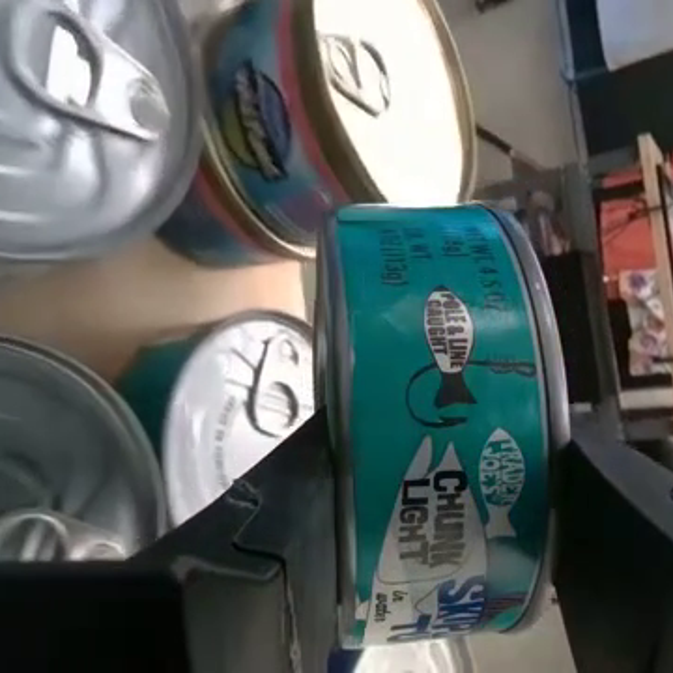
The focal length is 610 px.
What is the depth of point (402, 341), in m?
0.088
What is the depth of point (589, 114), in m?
4.702
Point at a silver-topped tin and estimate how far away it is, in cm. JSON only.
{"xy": [2, 141], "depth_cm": 9.7}
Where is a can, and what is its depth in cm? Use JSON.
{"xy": [214, 386], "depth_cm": 16.9}
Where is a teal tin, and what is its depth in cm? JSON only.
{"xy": [438, 346], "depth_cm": 8.9}
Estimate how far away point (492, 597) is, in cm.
9.2
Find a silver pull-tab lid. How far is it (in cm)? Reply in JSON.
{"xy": [101, 90], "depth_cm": 11.5}
